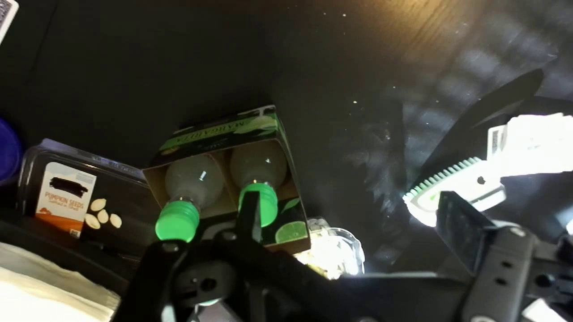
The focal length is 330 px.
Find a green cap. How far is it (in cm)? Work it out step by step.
Location: (177, 222)
Opposite edges: (158, 219), (198, 222)
Apparent size = √((198 − 158)² + (222 − 219)²) = 40 px
Real size ≈ 2.5 cm
Distance from the camera = focal length × real size / apparent size = 330 × 2.5 / 40 = 20.6 cm
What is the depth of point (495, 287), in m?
0.08
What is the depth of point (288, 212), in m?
0.24
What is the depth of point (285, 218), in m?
0.23
